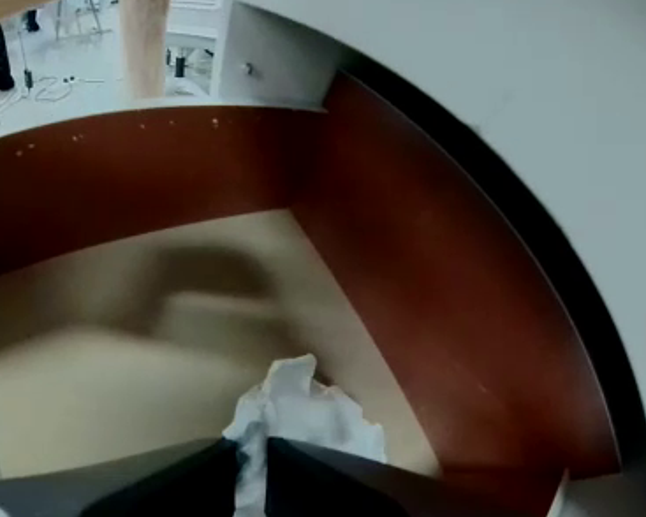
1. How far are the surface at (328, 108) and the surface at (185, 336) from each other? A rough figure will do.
I'd say 180 millimeters.
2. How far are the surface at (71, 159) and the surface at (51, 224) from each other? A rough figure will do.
I'd say 48 millimeters.
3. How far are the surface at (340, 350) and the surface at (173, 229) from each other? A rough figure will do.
I'd say 152 millimeters.
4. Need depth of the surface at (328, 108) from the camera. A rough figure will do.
Its depth is about 182 millimeters.
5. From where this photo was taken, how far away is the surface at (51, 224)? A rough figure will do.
The camera is 110 millimeters from the surface at (51, 224).
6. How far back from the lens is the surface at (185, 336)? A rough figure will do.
Roughly 137 millimeters.
